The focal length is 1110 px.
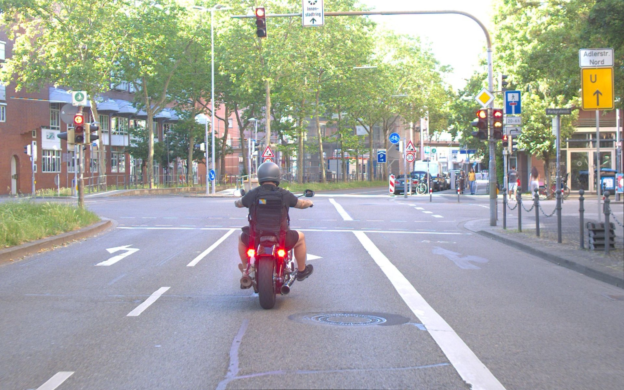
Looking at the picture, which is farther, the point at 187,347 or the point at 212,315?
the point at 212,315

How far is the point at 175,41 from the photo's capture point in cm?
7432

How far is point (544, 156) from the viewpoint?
64.6 metres

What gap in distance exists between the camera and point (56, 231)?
2229 centimetres

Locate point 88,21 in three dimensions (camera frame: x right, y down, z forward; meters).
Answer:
(-14.14, -10.74, 71.14)

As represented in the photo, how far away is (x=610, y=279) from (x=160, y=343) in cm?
821

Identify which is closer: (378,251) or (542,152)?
(378,251)

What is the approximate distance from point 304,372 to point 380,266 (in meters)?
9.10

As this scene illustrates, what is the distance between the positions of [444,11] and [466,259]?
41.2 ft

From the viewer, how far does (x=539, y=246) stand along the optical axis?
21.0 m

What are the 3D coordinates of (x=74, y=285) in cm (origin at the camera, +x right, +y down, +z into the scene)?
(-307, 122, 1450)

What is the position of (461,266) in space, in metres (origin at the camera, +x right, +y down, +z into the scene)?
(2.41, 1.19, 17.69)

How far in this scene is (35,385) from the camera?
793 cm

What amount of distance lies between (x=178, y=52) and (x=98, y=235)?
5037 cm

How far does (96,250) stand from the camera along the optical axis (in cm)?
2059

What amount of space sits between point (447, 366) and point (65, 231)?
50.8 ft

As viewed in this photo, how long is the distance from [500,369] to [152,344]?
3.11m

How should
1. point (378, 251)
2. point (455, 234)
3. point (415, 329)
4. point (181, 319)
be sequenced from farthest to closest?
1. point (455, 234)
2. point (378, 251)
3. point (181, 319)
4. point (415, 329)

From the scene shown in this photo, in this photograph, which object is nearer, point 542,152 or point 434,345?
point 434,345

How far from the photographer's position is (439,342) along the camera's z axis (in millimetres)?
9949

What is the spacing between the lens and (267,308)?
11.8 metres

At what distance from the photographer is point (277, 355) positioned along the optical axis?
9240 mm

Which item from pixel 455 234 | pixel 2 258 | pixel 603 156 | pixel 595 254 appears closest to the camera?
pixel 2 258
